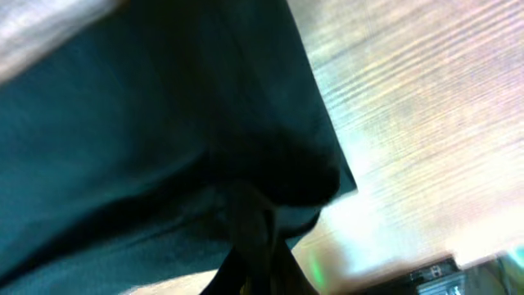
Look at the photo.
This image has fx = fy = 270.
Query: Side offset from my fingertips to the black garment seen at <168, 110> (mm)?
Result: 39 mm to the left.
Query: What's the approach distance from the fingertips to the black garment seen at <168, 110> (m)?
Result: Approximately 0.037 m.
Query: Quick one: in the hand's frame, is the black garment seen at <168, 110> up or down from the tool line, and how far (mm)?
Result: 38 mm up.
